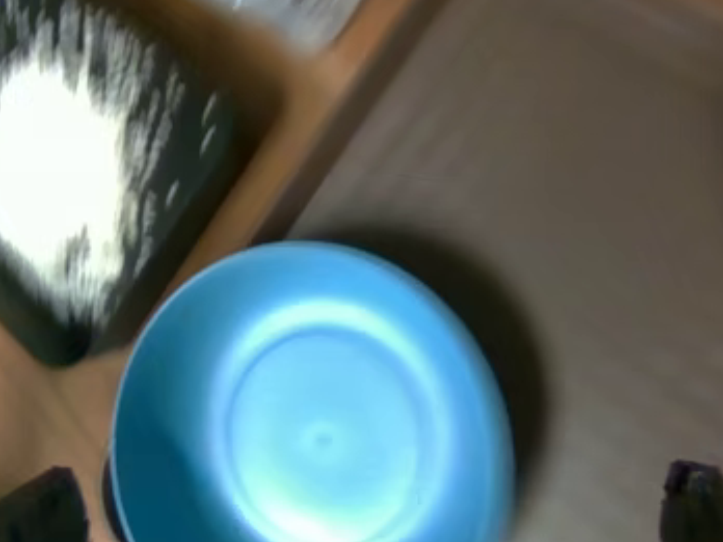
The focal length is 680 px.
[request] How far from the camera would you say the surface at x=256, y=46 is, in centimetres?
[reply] Approximately 40.4 centimetres
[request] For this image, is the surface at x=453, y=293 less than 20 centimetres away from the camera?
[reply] No
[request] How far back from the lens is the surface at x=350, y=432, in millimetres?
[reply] Approximately 363 millimetres
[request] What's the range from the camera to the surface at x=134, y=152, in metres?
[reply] Approximately 0.421 metres
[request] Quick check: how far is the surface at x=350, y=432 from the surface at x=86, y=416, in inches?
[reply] Approximately 6.9 inches
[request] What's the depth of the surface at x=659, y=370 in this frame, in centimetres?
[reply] Approximately 32.0 centimetres
